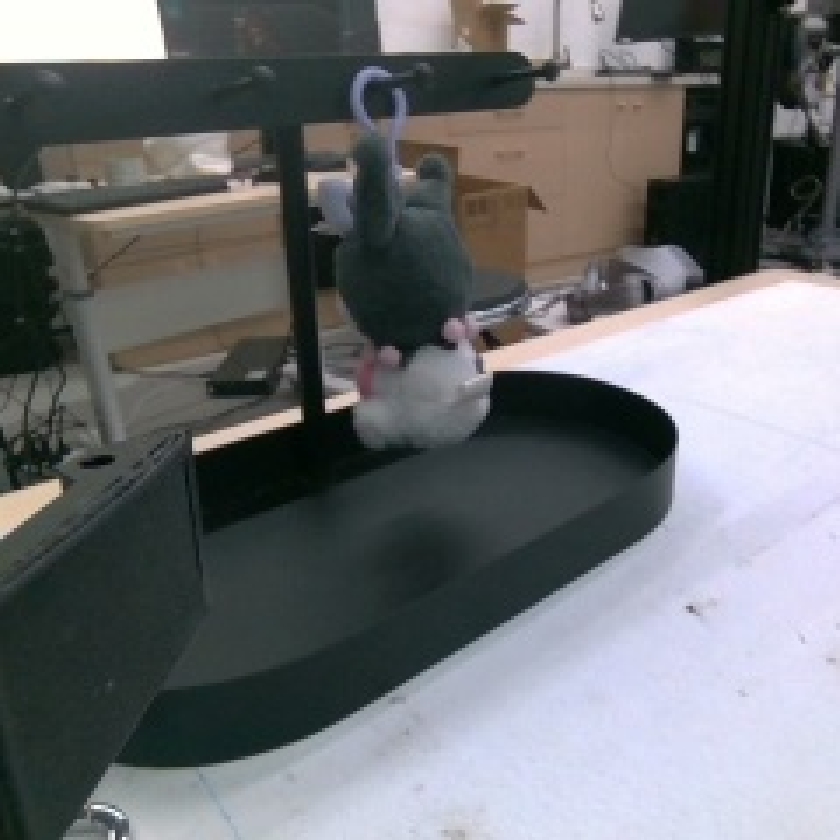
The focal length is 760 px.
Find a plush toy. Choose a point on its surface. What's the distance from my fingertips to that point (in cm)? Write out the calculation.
Where the fingertips would meet: pixel (555, 470), depth ≈ 11.4 cm
Plush toy: pixel (404, 271), depth ≈ 31.7 cm
Forward = object depth - fingertip depth = 31.7 - 11.4 = 20.3 cm
Right of the fingertips ≈ -4.6 cm
Down from the fingertips ≈ -7.0 cm
Straight-line distance = √(forward² + right² + down²) = √(20.3² + (-4.6)² + (-7.0)²) = 22.0 cm
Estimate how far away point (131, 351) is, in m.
2.52
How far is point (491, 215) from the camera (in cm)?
238.3
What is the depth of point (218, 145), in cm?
176.1
